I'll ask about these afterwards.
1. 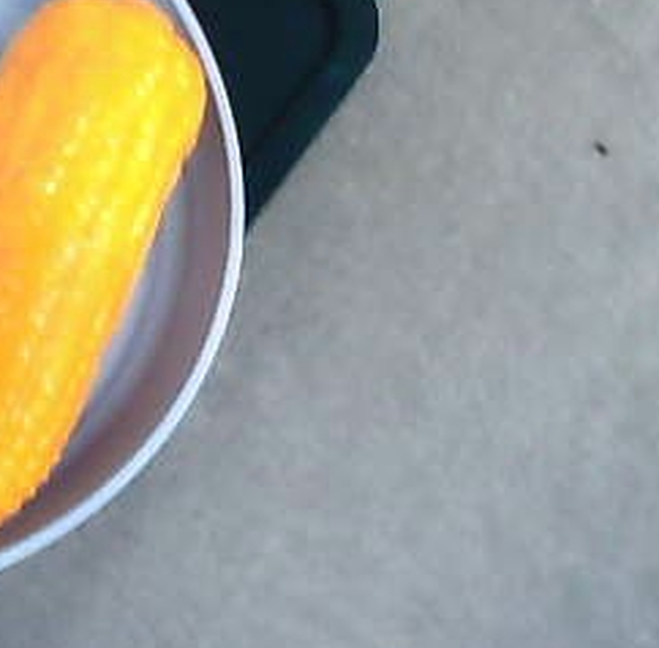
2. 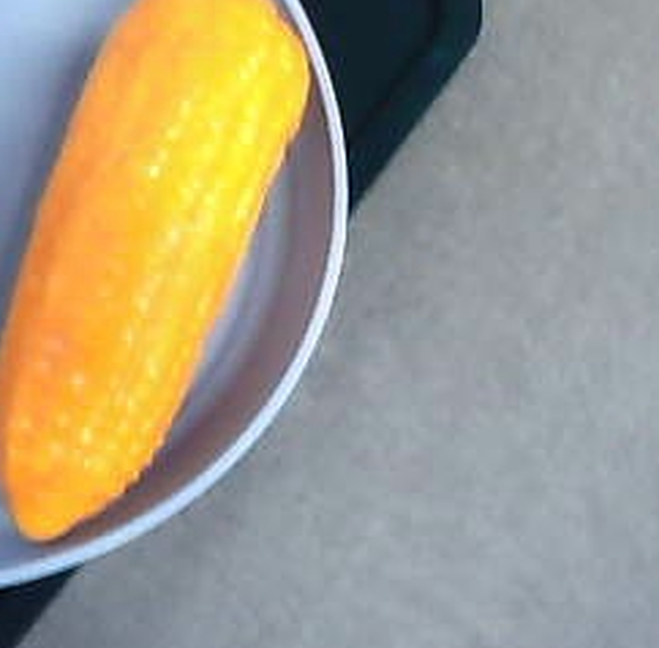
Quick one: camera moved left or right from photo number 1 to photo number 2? left
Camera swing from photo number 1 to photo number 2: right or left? left
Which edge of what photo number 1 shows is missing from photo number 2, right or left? right
